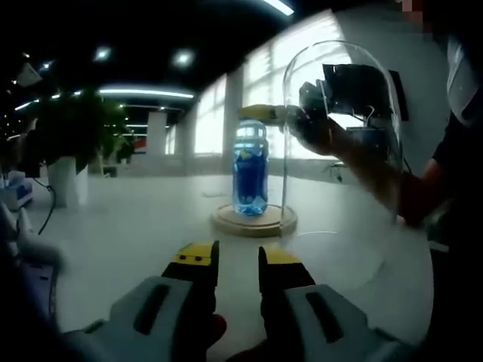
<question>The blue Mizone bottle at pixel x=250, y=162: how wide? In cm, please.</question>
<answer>That'd be about 6.5 centimetres.</answer>
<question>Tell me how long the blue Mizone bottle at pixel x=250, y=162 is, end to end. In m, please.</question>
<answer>close to 0.183 metres</answer>
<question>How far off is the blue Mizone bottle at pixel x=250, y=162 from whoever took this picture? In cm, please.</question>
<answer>The blue Mizone bottle at pixel x=250, y=162 sits about 29.1 centimetres away.</answer>
